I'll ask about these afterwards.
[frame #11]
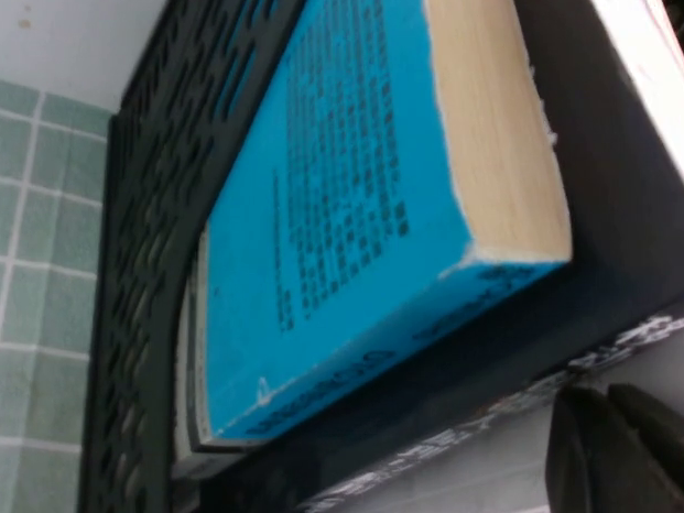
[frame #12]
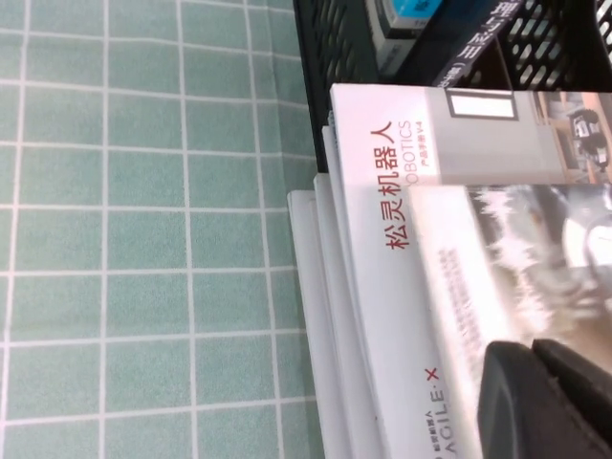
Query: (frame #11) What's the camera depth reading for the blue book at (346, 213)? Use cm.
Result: The distance between the camera and the blue book at (346, 213) comes out to 14 cm.
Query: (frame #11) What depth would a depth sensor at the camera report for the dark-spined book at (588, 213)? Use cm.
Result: From the lens, the dark-spined book at (588, 213) is about 11 cm away.
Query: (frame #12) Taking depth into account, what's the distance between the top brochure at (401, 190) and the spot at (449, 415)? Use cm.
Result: A straight line from the top brochure at (401, 190) to the spot at (449, 415) would be 11 cm long.
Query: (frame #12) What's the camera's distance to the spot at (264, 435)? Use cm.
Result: Judging by eye, the spot at (264, 435) is 34 cm from the camera.
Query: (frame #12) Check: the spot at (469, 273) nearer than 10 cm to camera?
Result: No.
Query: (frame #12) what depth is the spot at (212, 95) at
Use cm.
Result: The estimated depth of the spot at (212, 95) from the camera is 42 cm.
